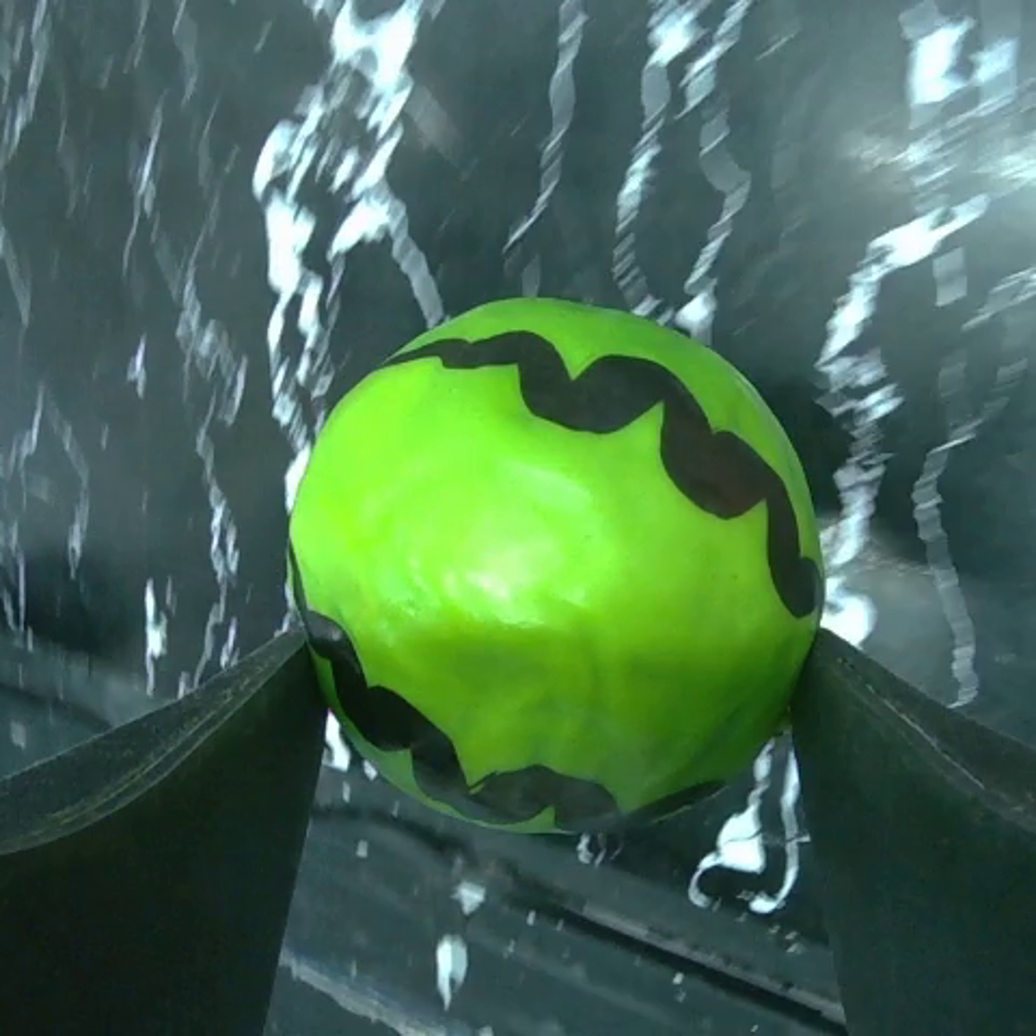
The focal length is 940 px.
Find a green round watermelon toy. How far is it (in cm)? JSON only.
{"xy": [551, 562], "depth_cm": 11.0}
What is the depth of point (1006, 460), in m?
0.225
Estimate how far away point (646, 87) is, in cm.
24.4
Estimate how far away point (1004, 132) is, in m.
0.211
